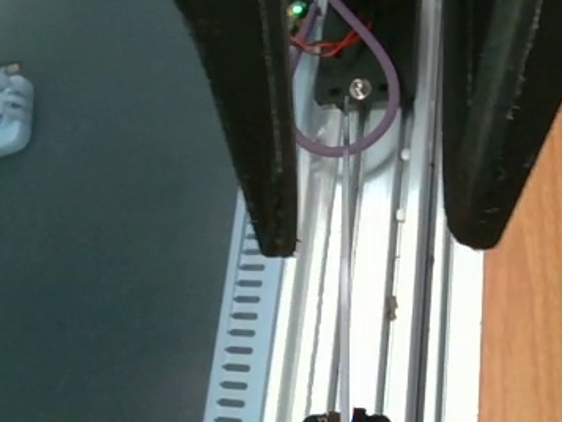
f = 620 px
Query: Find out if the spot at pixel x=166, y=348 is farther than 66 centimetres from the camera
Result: No
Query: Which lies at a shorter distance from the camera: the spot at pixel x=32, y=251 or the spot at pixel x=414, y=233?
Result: The spot at pixel x=414, y=233
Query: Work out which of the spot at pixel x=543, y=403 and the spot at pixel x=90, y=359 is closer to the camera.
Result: The spot at pixel x=543, y=403
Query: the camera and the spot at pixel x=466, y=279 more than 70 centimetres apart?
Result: No
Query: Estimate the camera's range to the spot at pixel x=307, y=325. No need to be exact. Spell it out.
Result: Thirty-eight centimetres
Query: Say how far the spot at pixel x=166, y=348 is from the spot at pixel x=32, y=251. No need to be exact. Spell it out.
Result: Fifteen centimetres
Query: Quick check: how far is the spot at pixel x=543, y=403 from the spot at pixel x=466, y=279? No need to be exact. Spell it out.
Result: Eight centimetres
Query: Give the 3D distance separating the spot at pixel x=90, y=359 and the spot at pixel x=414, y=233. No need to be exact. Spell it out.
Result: Twenty-four centimetres
